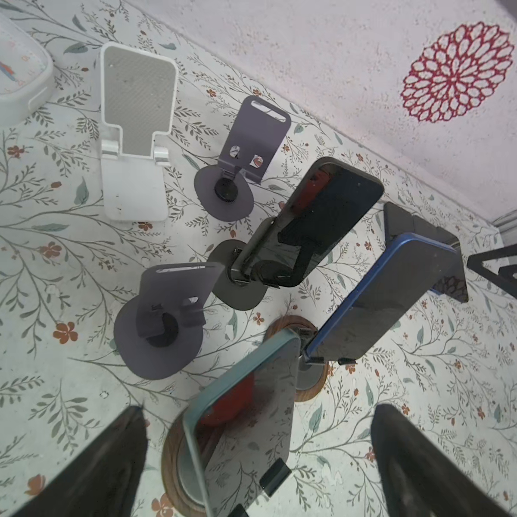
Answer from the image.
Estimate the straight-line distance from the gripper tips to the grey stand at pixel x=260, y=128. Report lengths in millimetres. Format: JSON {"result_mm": 288}
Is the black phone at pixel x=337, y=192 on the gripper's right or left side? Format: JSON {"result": "right"}
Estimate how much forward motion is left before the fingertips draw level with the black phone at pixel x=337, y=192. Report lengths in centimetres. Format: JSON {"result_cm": 16.5}
